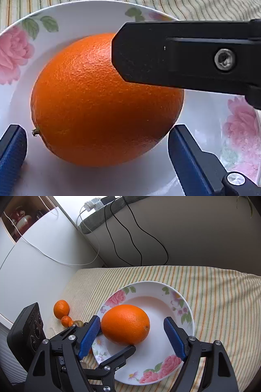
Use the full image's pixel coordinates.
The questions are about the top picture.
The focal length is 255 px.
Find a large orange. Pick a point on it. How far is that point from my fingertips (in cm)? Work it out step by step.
Where the fingertips would meet: at (97, 128), depth ≈ 13.1 cm
Large orange: at (102, 101), depth ≈ 9.0 cm
Ahead = object depth - fingertip depth = 9.0 - 13.1 = -4.1 cm
Right of the fingertips ≈ 0.2 cm
Down from the fingertips ≈ -2.1 cm
Straight-line distance = √(ahead² + right² + down²) = √((-4.1)² + 0.2² + (-2.1)²) = 4.6 cm
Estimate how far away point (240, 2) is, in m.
0.29
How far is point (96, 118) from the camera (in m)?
0.09
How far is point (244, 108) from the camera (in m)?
0.15
